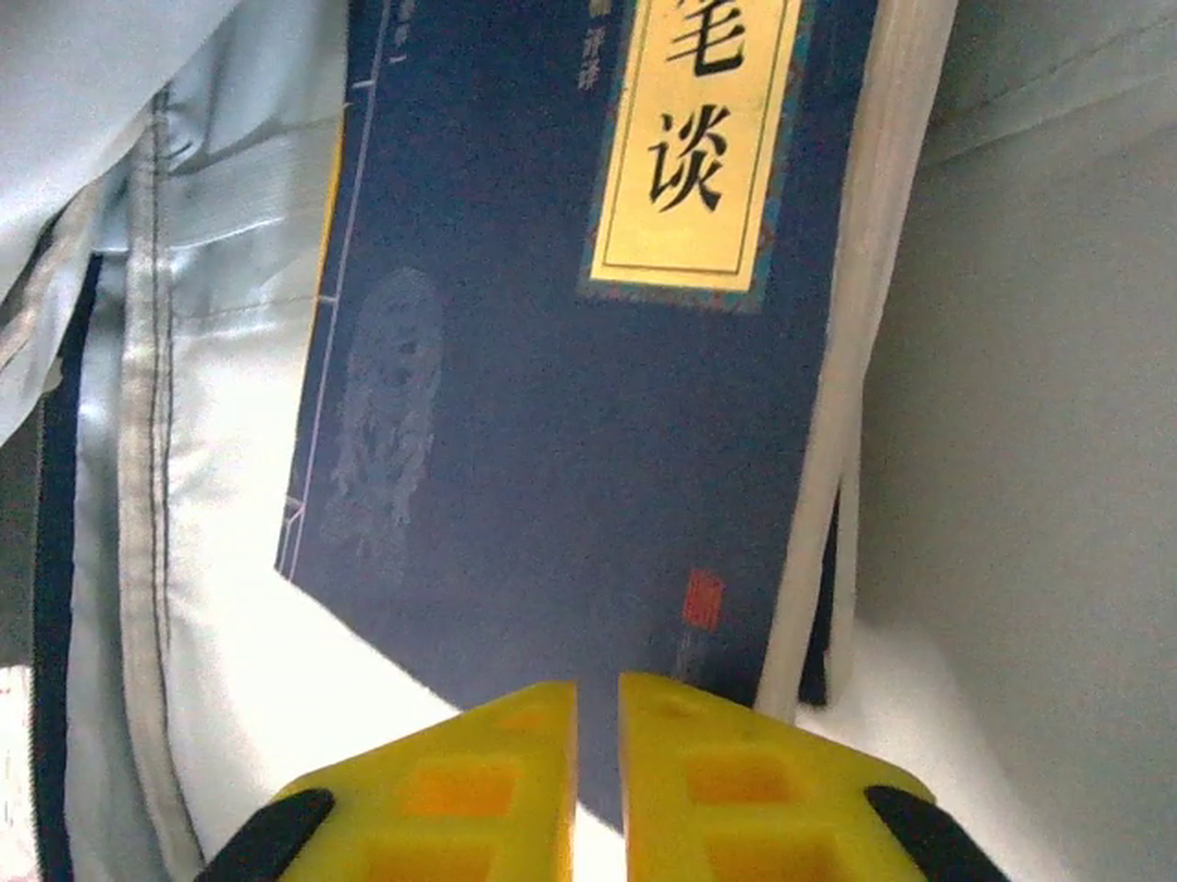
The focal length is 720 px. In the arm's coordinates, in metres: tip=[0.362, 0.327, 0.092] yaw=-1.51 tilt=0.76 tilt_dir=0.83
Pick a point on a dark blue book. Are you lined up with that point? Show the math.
Dark blue book: pixel (550, 370)
Spot straight below the gripper: (613, 707)
Error right in the image ≈ -0.009 m
Error up in the image ≈ 0.047 m
Image right, in the arm's axes = (cos(yaw), sin(yaw)) = (cos(-1.51), sin(-1.51)) = (0.061, -0.998)
Image up, in the arm's axes = (-sin(yaw), cos(yaw)) = (0.998, 0.061)
Move = error right × image right + error up × image up = -0.009 × (0.061, -0.998) + 0.047 × (0.998, 0.061) = (0.046, 0.012) m
New position = tip + move = (0.362, 0.327) + (0.046, 0.012) = (0.408, 0.339) m
Length of the move = √(0.046² + 0.012²) = 0.048 m
Lined up (within 0.02 m)? 0.048 ≥ 0.02, so no
